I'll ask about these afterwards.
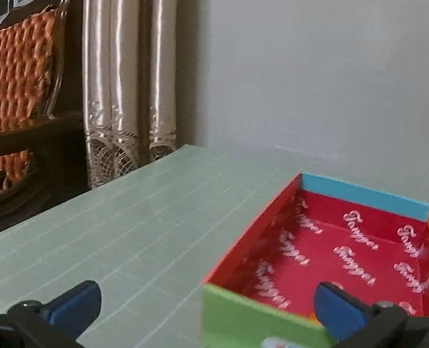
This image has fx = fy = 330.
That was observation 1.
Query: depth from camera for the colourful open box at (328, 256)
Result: approx. 12.3 inches
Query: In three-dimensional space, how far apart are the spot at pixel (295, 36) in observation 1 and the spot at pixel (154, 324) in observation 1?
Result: approx. 21.3 inches
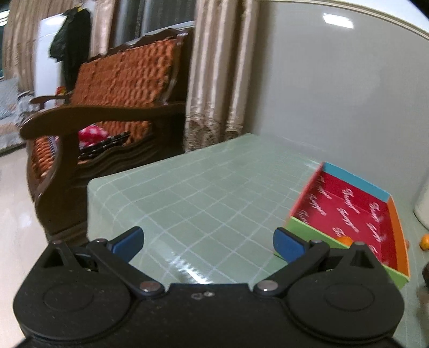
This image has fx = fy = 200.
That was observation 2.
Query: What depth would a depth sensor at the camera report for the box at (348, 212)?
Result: approx. 11.9 inches
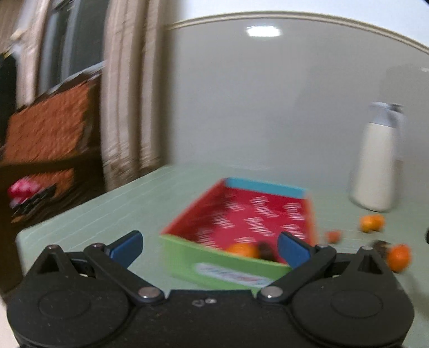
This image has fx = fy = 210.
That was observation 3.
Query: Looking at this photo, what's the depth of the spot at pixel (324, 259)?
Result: approx. 3.0 inches
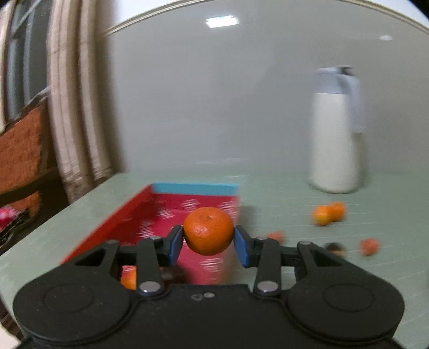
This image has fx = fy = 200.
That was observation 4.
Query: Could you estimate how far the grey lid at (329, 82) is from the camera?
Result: approx. 12.0 inches
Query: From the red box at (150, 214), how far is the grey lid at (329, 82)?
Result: approx. 16.8 inches
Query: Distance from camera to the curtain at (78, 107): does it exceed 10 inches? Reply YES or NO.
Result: YES
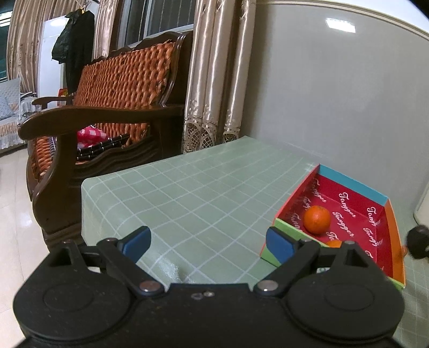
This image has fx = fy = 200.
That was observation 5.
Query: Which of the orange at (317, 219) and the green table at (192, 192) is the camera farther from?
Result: the green table
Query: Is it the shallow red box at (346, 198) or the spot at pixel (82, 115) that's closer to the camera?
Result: the shallow red box at (346, 198)
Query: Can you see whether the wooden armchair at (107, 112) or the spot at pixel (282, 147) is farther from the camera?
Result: the spot at pixel (282, 147)
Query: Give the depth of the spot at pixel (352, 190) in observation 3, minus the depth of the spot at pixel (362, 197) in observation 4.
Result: 5.1 inches
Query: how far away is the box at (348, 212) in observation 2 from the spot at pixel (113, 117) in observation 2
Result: approx. 24.4 inches
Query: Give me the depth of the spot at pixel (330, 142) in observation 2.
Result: approx. 20.9 inches
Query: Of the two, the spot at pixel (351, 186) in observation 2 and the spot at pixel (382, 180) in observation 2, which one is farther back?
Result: the spot at pixel (382, 180) in observation 2
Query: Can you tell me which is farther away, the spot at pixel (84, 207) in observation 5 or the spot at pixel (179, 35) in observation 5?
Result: the spot at pixel (179, 35) in observation 5
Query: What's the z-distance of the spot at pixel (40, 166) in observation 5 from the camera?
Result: approx. 20.1 inches
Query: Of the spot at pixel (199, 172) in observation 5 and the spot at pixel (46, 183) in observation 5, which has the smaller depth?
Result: the spot at pixel (199, 172) in observation 5
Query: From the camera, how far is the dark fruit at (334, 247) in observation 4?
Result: approx. 7.7 inches
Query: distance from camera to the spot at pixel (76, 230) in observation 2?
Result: approx. 21.4 inches
